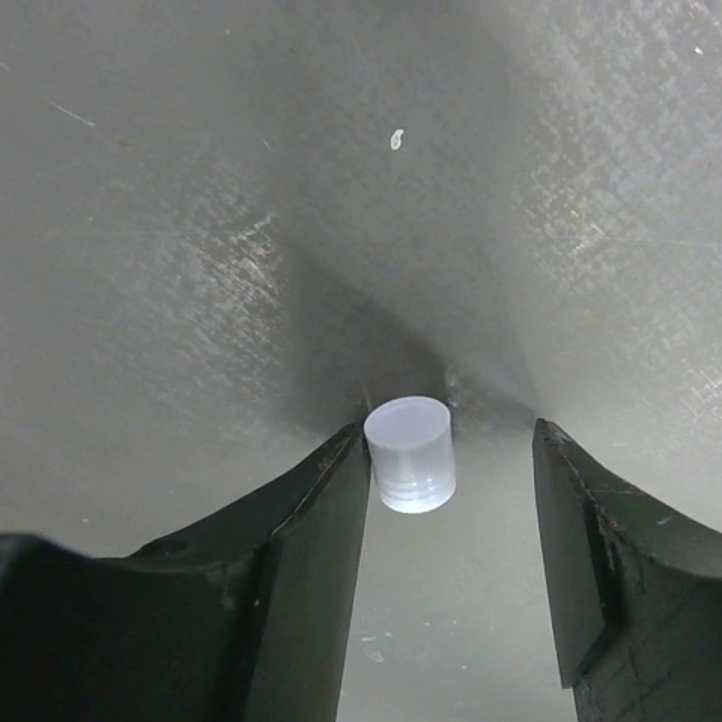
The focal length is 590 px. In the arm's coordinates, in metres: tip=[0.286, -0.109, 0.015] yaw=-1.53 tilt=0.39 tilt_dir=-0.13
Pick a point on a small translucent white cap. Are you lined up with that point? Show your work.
Small translucent white cap: at (409, 429)
Spot straight below the gripper: (449, 437)
Gap right in the picture ≈ -0.010 m
Gap up in the picture ≈ 0.009 m
Picture right, in the arm's axes = (cos(yaw), sin(yaw)) = (cos(-1.53), sin(-1.53)) = (0.041, -0.999)
Picture up, in the arm's axes = (-sin(yaw), cos(yaw)) = (0.999, 0.041)
Move = gap right * picture right + gap up * picture up = -0.010 * (0.041, -0.999) + 0.009 * (0.999, 0.041) = (0.009, 0.010) m
Goal = tip + move = (0.286, -0.109) + (0.009, 0.010) = (0.295, -0.099) m
Length of the move = sqrt(0.009^2 + 0.010^2) = 0.013 m
Lined up (within 0.02 m)? 0.013 < 0.02, so yes
